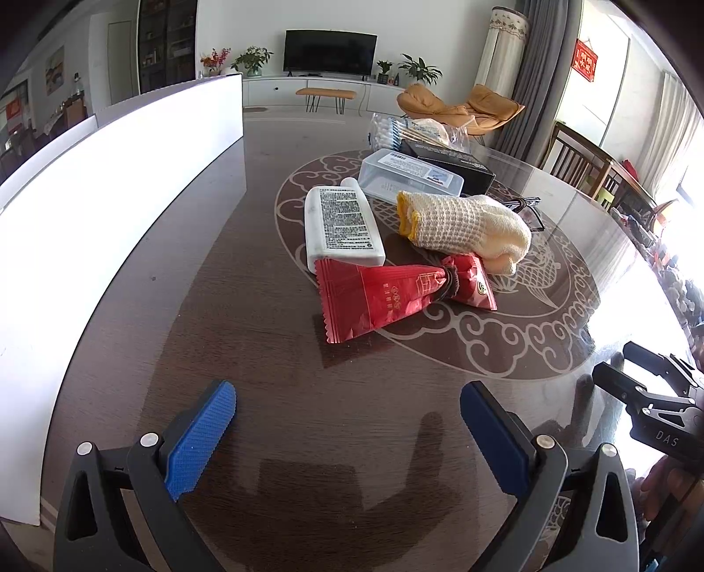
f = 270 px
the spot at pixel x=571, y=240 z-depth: 10.7 in
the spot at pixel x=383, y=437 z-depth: 4.5 in
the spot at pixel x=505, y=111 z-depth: 53.0 in
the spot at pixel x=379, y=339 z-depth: 5.7 in
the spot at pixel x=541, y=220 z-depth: 11.1 in
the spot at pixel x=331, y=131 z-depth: 14.2 in
